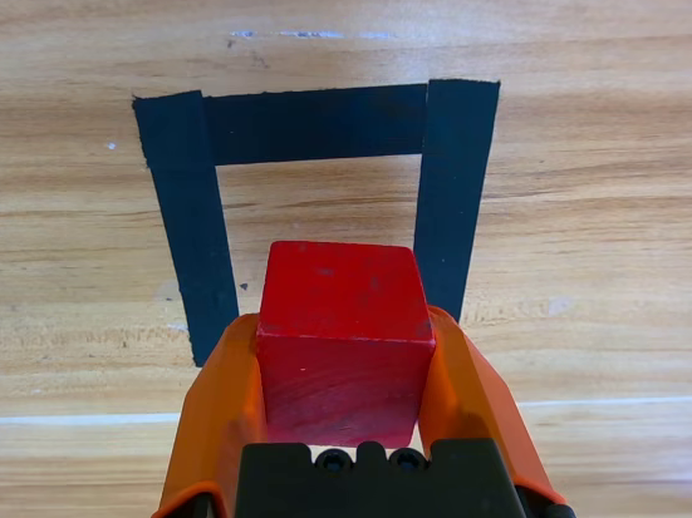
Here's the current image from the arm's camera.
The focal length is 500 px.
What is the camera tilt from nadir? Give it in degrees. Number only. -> 31
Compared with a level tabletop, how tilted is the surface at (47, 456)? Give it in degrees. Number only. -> 0
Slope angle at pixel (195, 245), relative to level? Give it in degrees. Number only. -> 0
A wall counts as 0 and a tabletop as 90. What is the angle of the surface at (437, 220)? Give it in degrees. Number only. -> 90
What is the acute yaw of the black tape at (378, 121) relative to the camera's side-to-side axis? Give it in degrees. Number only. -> 1
